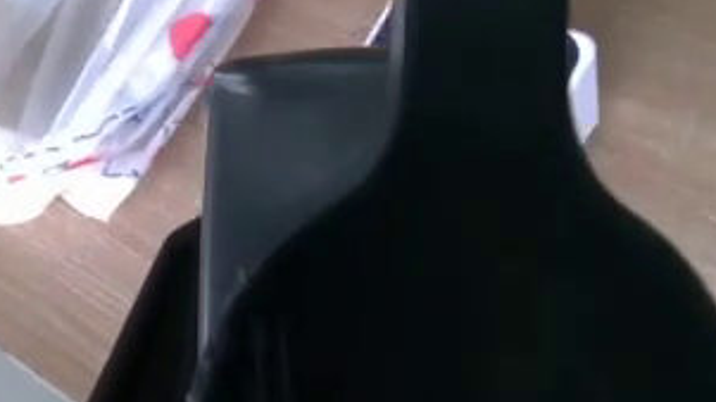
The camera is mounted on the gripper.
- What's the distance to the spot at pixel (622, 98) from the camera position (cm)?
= 39.4
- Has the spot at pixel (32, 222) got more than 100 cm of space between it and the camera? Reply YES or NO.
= NO
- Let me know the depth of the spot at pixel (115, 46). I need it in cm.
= 39.2
